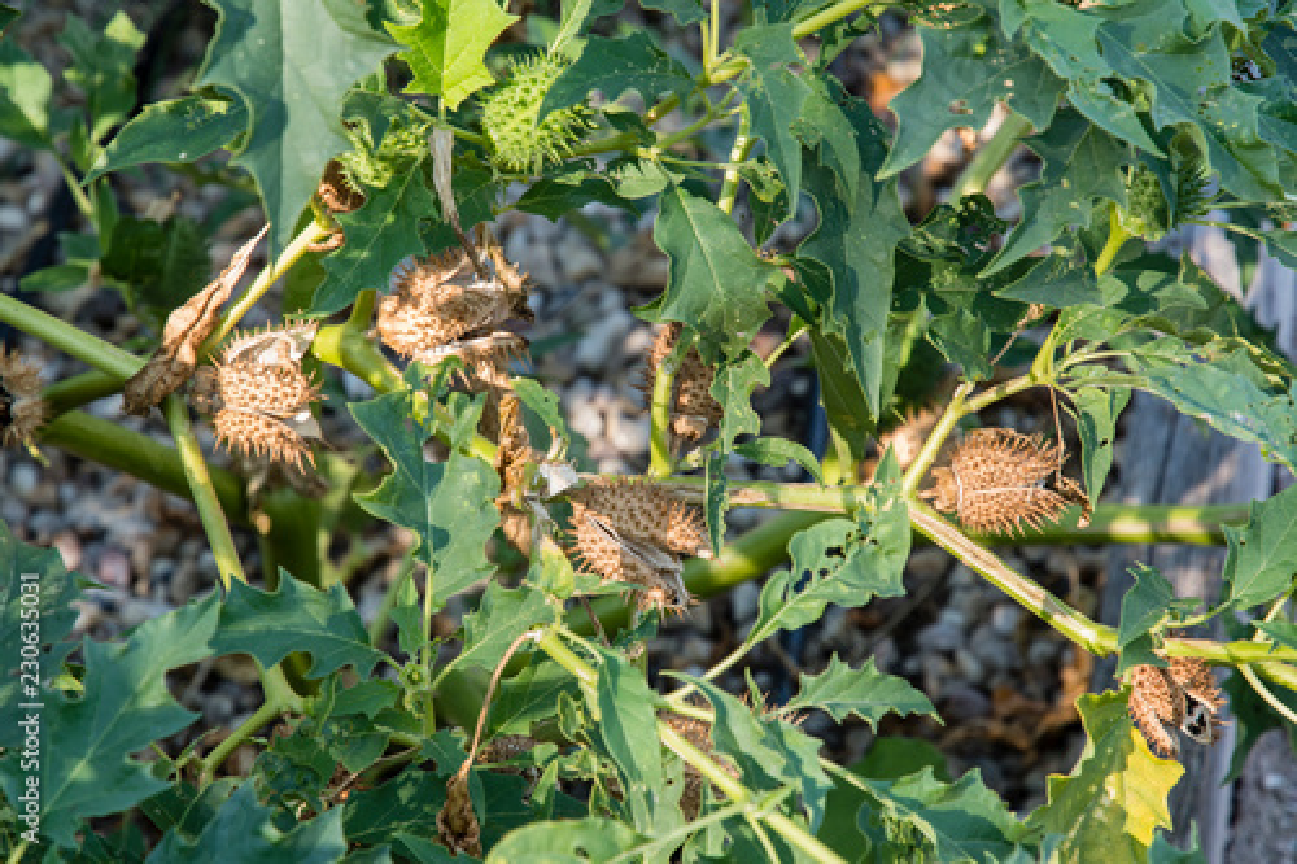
From where the picture was taken, the green spiny seed pod near (x=522, y=118) is about 53.4 cm away.
To grasp the green spiny seed pod near (x=522, y=118), the gripper must open about 3.2 cm.
The breadth of the wilted leaf near (x=185, y=338) is about 1.3 cm.
